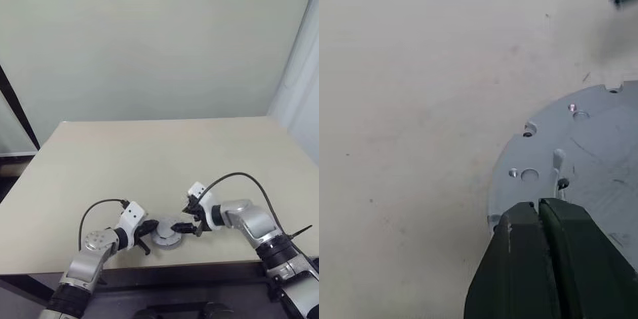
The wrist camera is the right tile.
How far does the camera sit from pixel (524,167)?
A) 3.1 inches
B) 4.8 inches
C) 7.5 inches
B)

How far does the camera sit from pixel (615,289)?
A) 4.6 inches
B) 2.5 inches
B)

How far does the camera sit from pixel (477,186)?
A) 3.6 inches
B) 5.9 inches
B)

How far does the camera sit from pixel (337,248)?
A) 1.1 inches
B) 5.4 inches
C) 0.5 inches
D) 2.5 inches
B)

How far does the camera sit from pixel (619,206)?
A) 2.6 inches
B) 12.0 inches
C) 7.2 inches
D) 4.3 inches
D)

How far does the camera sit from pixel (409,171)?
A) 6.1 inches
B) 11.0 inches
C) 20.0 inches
A)

